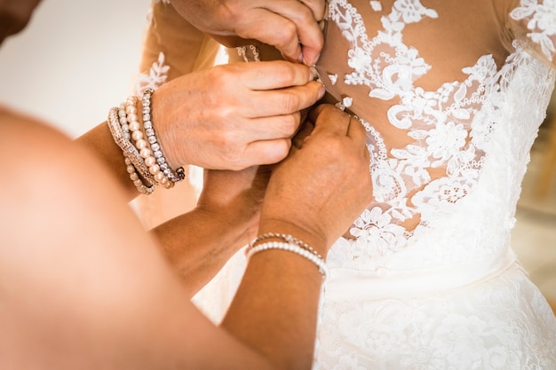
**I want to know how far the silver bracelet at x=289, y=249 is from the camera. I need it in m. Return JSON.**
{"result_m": 0.548}

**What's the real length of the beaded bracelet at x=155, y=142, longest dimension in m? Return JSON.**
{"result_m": 0.072}

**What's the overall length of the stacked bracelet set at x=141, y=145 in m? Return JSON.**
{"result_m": 0.072}

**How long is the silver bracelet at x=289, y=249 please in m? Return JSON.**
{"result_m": 0.050}

